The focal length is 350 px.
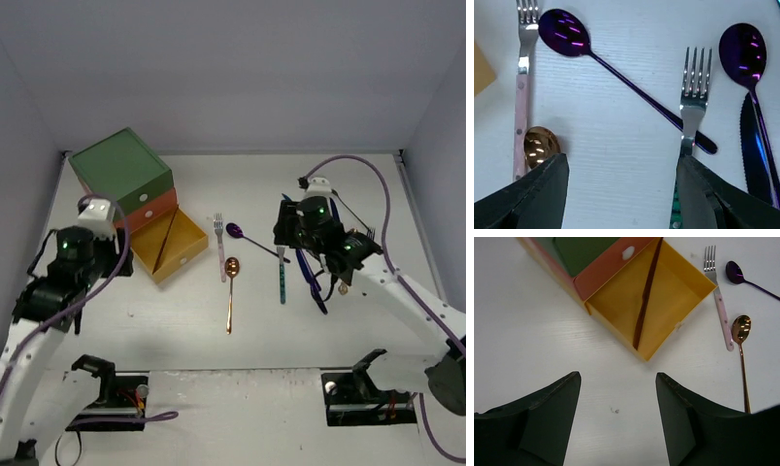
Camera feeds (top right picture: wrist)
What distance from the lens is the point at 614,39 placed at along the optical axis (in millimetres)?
345

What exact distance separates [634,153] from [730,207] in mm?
244

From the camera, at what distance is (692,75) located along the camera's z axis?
1.053ft

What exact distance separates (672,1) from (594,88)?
0.11 metres

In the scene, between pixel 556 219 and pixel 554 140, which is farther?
pixel 554 140

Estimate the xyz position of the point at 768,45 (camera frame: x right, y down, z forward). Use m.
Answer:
(0.125, -0.061, 0.313)

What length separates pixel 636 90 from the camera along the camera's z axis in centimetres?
33.2

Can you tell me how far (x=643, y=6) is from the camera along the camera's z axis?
13.45 inches

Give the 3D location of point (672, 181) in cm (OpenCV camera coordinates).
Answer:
(4.1, 6.0, 32.0)

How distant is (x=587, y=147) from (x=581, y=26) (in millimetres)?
118

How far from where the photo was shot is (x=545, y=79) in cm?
35.7

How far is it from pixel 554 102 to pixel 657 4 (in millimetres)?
140

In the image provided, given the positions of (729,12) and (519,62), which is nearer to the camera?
(729,12)

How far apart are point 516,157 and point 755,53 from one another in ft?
0.79

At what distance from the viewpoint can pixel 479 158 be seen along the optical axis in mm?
365

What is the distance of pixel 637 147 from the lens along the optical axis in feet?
1.08

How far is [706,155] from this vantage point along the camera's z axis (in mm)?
316

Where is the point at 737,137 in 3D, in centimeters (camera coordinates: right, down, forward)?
(9.7, 2.0, 31.2)

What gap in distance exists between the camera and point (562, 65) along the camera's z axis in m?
0.35

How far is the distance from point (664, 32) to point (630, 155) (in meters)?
0.12

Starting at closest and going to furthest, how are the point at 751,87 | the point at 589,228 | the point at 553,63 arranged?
the point at 751,87
the point at 589,228
the point at 553,63

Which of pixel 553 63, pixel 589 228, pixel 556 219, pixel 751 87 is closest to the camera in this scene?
pixel 556 219
